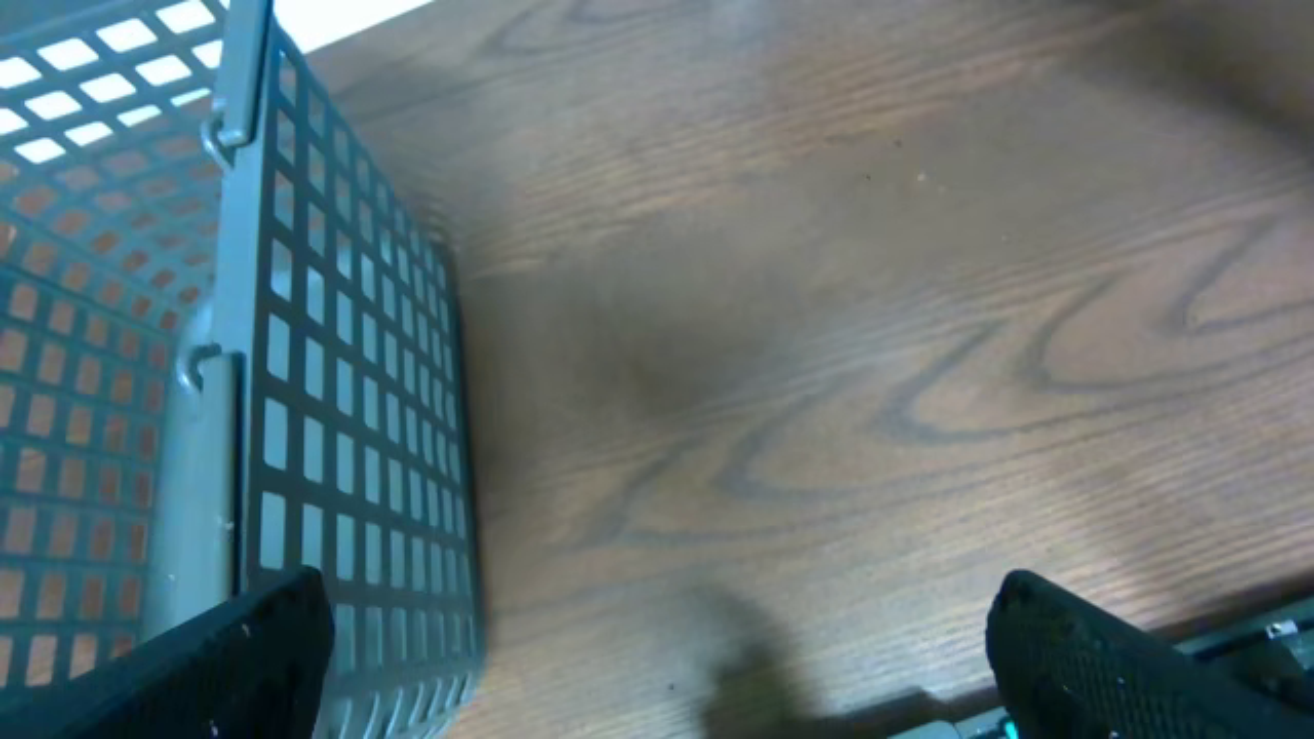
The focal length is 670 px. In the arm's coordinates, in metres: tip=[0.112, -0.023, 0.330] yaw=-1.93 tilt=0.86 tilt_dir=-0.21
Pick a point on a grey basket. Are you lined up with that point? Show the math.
Grey basket: at (235, 403)
Going straight down, the gripper lands at: (756, 634)
Offset right in the image ~ -0.145 m
Offset up in the image ~ 0.062 m
Image right, in the arm's axes = (cos(yaw), sin(yaw)) = (cos(-1.93), sin(-1.93)) = (-0.352, -0.936)
Image up, in the arm's axes = (-sin(yaw), cos(yaw)) = (0.936, -0.352)
Move = offset right * image right + offset up * image up = -0.145 * (-0.352, -0.936) + 0.062 * (0.936, -0.352) = (0.109, 0.114) m
New position = tip + move = (0.112, -0.023) + (0.109, 0.114) = (0.221, 0.091) m
Length of the move = sqrt(0.109**2 + 0.114**2) = 0.158 m
Lined up (within 0.02 m)? 0.158 >= 0.02, so no
